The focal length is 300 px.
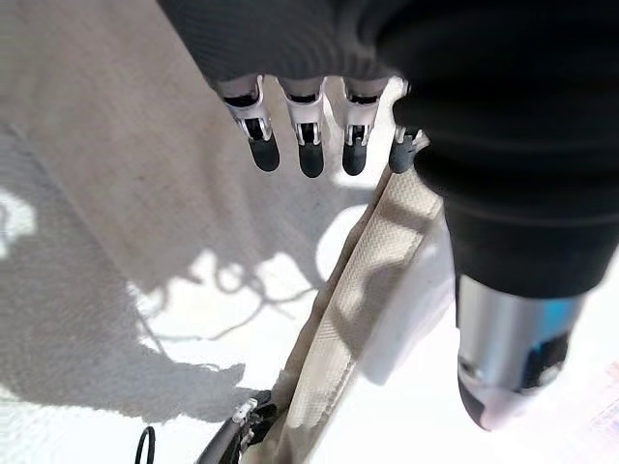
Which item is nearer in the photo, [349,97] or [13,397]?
[349,97]

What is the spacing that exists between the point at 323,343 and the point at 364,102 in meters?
0.22

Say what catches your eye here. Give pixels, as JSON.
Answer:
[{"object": "woven seam strip", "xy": [359, 301]}]

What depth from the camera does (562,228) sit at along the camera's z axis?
57mm

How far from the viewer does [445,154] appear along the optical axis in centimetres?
6.5

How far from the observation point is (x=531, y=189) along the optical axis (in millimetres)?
55

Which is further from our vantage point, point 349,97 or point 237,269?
point 237,269

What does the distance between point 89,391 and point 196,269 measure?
0.562ft

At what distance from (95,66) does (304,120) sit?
243mm

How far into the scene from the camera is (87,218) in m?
0.28

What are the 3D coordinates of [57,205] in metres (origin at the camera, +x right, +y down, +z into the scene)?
(-0.243, -0.041, 0.284)

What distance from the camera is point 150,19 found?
271 millimetres

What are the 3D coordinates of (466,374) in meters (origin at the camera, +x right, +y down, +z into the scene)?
(0.046, 0.038, 0.092)

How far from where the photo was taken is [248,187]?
0.926ft

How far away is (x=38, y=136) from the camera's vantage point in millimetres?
276

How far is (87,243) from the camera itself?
0.946 ft

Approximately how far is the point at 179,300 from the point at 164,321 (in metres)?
0.03

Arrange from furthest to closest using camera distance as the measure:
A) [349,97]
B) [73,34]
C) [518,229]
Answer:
1. [73,34]
2. [349,97]
3. [518,229]
